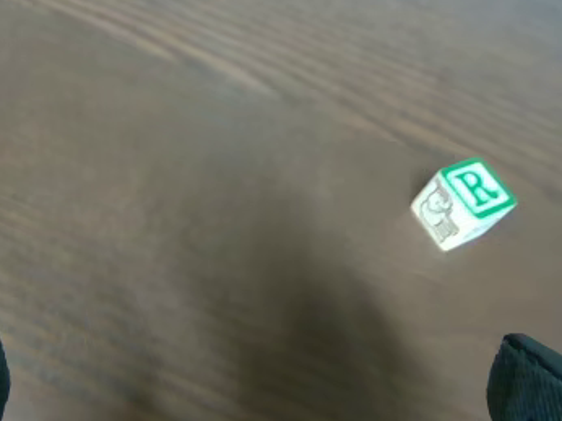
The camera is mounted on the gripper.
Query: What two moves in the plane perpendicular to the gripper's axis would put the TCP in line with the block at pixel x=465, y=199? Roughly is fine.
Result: 10 cm right / 5 cm down
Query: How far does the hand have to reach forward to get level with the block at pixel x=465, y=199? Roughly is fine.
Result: 14 cm
